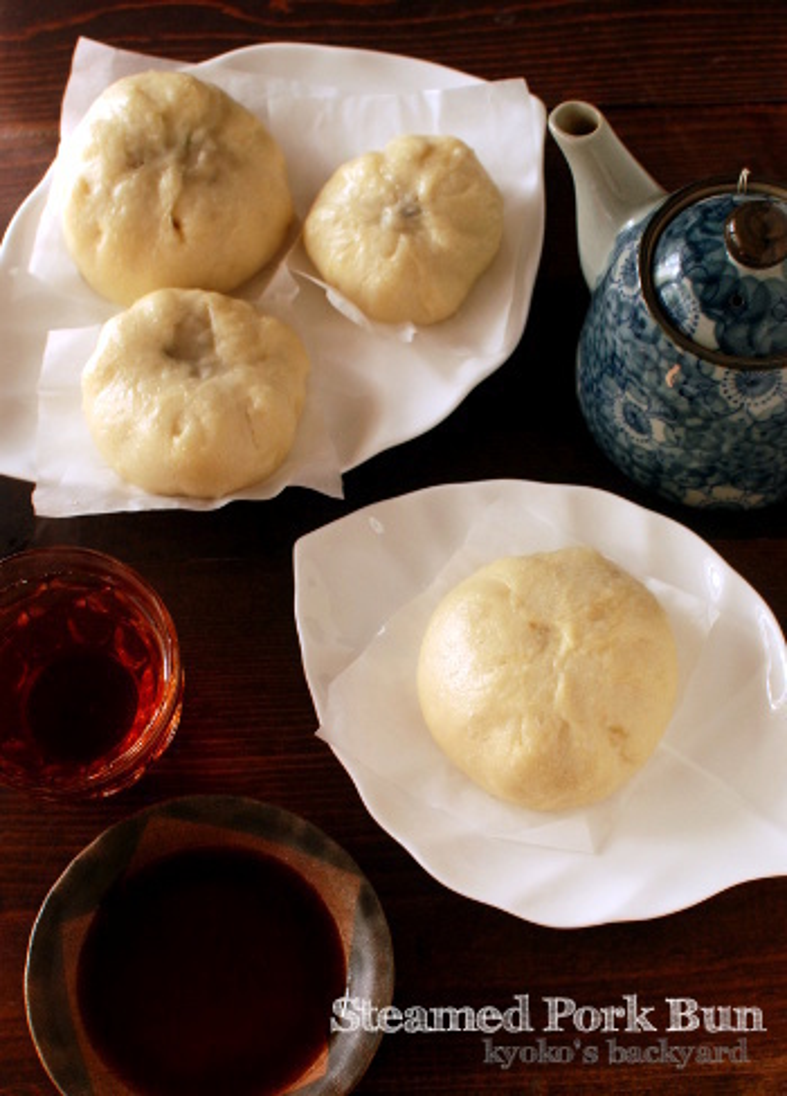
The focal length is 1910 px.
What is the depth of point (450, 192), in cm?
70.3
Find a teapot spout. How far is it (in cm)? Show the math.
Position in the image: (601, 183)
Edges: (581, 102), (605, 268)
Size in the image = sqrt((605 - 581)**2 + (268 - 102)**2) = 168 px
True size ~ 5.8 cm
Depth = focal length * true size / size in the image = 1910 * 5.8 / 168 = 65.9 cm
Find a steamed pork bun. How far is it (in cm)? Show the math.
Position in the image: (549, 678)
Edges: (455, 761), (648, 590)
Size in the image = sqrt((648 - 455)**2 + (761 - 590)**2) = 258 px
True size ~ 8.5 cm
Depth = focal length * true size / size in the image = 1910 * 8.5 / 258 = 62.9 cm
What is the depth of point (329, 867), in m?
0.62
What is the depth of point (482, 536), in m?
0.67
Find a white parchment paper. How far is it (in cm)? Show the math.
Position in the image: (403, 730)
Edges: (372, 770), (646, 572)
Size in the image = sqrt((646 - 372)**2 + (770 - 572)**2) = 338 px
True size ~ 11.5 cm
Depth = focal length * true size / size in the image = 1910 * 11.5 / 338 = 65.0 cm
